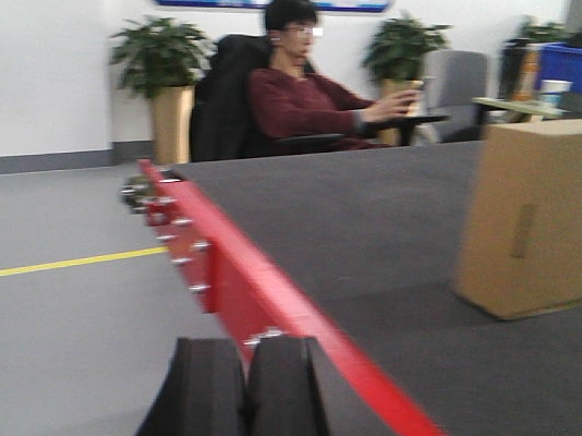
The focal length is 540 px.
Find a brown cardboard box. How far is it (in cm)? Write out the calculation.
Position in the image: (534, 216)
Edges: (524, 123), (524, 316)
Apparent size = 316 - 123 = 193 px
True size ~ 17.5 cm
Depth = focal length * true size / apparent size = 540 * 17.5 / 193 = 49.0 cm
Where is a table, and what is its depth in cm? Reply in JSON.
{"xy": [256, 298], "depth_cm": 56.6}
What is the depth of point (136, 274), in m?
2.179
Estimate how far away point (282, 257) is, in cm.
64.4
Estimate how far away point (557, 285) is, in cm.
51.3
